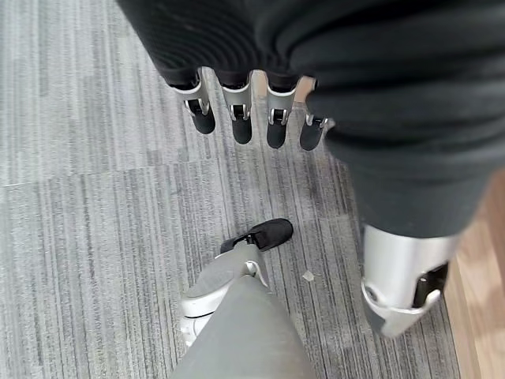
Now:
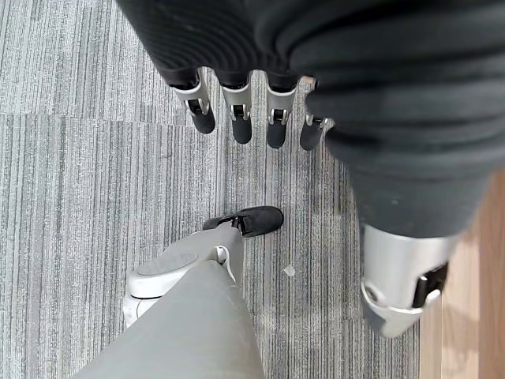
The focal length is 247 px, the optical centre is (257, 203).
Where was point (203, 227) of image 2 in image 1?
[221, 250]
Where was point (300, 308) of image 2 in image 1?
[325, 310]
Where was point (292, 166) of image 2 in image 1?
[292, 178]
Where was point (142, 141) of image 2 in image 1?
[153, 183]
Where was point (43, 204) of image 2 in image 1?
[75, 256]
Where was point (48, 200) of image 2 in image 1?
[79, 252]
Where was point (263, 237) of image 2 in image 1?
[277, 248]
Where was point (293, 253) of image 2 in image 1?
[309, 258]
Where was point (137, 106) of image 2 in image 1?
[144, 153]
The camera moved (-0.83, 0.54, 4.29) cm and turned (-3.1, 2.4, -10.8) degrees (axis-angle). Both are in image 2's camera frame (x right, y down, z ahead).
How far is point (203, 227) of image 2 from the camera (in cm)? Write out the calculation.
In image 1: (221, 250)
Lens distortion: small
Without the rotation = (221, 250) rotated by (3.1, -2.4, 10.8) degrees = (204, 228)
Disparity in x = 204 - 203 = 1 px, too small to triangulate
Depth ≈ 56.3 cm
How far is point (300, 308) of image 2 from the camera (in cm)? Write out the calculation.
In image 1: (325, 310)
Lens distortion: small
Without the rotation = (325, 310) rotated by (3.1, -2.4, 10.8) degrees = (293, 303)
Disparity in x = 293 - 300 = -7 px, too small to triangulate
Depth ≈ 59.2 cm
